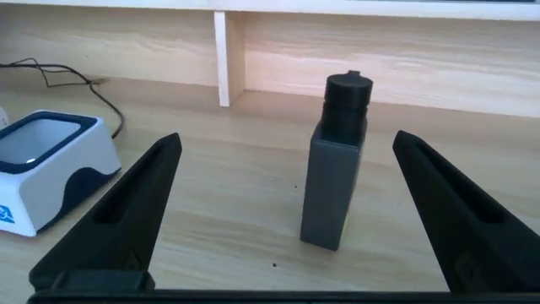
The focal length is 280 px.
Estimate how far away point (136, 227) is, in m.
0.080
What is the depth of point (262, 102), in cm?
51.8
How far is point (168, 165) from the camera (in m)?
0.107
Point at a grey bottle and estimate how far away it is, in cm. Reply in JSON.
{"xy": [337, 181], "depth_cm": 19.4}
